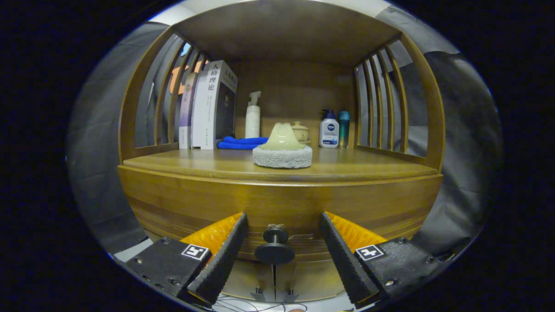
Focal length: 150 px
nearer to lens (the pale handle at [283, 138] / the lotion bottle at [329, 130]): pale handle
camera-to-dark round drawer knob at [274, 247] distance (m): 0.100
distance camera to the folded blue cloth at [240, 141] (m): 0.338
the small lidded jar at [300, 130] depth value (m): 0.390
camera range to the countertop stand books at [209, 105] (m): 0.301
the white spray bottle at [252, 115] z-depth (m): 0.420
